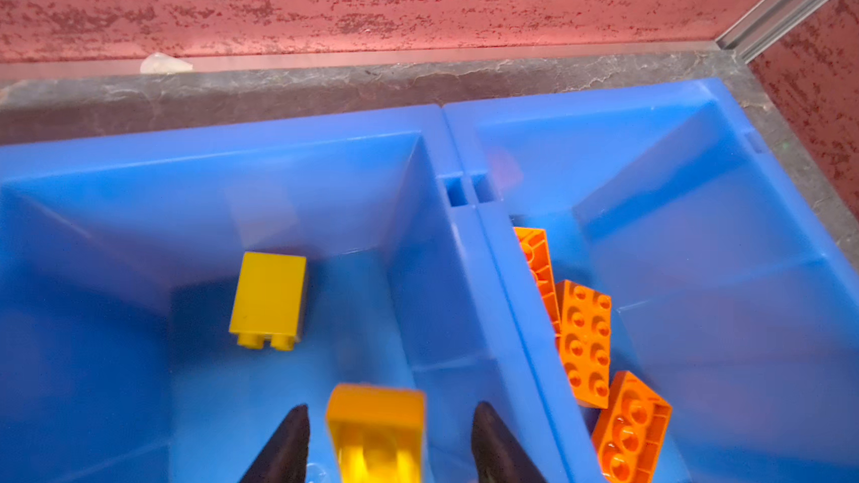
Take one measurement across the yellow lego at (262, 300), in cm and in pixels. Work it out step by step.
True size: about 3.4 cm
Endpoints: (235, 298), (303, 305)
Size in pixels = sqrt((303 - 235)^2 + (305 - 298)^2) = 68 px
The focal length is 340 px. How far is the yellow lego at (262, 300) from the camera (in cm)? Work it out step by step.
Depth = focal length * true size / size in pixels = 340 * 3.4 / 68 = 17.0 cm
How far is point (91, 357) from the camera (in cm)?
12.6
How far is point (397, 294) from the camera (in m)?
0.198
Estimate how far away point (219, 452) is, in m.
0.171
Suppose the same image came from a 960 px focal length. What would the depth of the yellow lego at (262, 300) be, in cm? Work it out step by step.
Depth = focal length * true size / size in pixels = 960 * 3.4 / 68 = 48.0 cm
